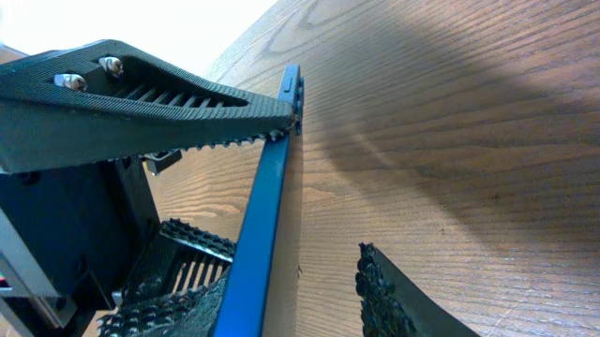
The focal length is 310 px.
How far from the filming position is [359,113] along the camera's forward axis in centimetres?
28.7

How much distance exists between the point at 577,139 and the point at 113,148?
215mm

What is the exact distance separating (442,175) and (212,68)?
563 millimetres

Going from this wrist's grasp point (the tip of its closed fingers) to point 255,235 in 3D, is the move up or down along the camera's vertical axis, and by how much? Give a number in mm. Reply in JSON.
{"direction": "up", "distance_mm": 18}

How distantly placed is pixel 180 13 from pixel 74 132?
0.56m

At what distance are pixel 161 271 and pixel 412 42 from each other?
0.26 m

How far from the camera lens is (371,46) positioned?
0.991 feet

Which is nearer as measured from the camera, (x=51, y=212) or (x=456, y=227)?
(x=51, y=212)

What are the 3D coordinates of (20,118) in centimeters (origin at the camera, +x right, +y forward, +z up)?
(-6.2, 6.8, 1.1)

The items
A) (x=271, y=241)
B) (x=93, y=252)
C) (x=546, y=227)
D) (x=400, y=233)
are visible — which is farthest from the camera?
(x=400, y=233)

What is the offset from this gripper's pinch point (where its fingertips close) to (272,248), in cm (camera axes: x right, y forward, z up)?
(-0.6, -2.2, 1.5)

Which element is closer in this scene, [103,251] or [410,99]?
[103,251]

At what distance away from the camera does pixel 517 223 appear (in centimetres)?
17.0

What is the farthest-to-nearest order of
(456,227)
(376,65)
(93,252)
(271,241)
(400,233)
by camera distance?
(376,65), (400,233), (456,227), (93,252), (271,241)

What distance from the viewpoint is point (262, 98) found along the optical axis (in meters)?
0.10

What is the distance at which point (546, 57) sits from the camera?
18.4 centimetres

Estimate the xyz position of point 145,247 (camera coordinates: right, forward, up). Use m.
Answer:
(-0.075, 0.150, -0.040)

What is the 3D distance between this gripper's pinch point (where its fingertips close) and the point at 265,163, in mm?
37

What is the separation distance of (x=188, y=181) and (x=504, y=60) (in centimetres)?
49.6

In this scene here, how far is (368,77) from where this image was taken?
29.1 cm

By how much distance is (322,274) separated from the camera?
0.859 feet

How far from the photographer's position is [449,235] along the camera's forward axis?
0.640 ft

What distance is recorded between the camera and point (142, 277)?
13.8 centimetres

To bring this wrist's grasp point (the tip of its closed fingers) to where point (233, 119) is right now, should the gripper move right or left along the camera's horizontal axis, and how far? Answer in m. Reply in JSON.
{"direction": "left", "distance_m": 0.018}

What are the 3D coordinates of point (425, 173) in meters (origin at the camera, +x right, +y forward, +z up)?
(0.093, 0.220, -0.005)

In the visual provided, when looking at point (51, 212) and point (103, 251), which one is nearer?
point (51, 212)

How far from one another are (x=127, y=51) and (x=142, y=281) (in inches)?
3.87
